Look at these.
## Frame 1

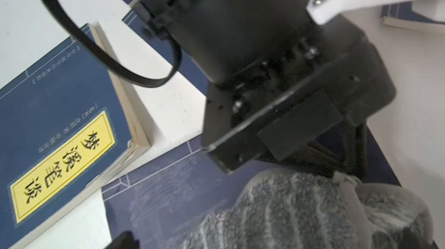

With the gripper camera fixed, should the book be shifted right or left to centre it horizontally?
right
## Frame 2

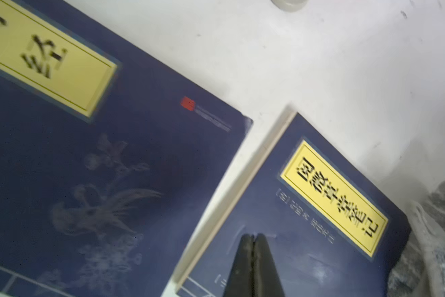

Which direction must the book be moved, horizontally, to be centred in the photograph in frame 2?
left
